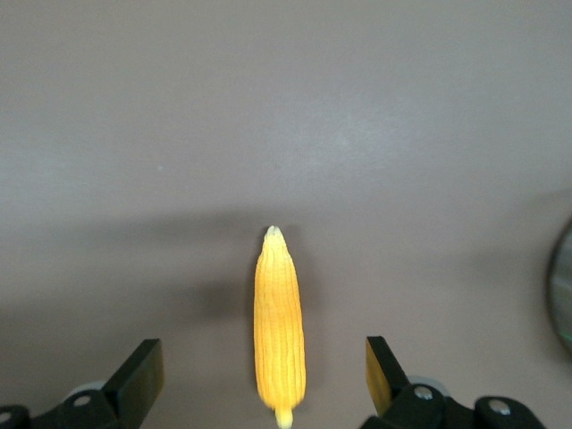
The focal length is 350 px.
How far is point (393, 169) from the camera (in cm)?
34.6
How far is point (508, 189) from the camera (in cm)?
34.8
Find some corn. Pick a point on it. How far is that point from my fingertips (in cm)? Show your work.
Where the fingertips would meet: pixel (265, 341), depth ≈ 16.4 cm
Corn: pixel (279, 334), depth ≈ 31.8 cm
Ahead = object depth - fingertip depth = 31.8 - 16.4 = 15.4 cm
Right of the fingertips ≈ 0.3 cm
Down from the fingertips ≈ 5.0 cm
Total distance = √(ahead² + right² + down²) = √(15.4² + 0.3² + 5.0²) = 16.2 cm
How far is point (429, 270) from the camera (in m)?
0.357
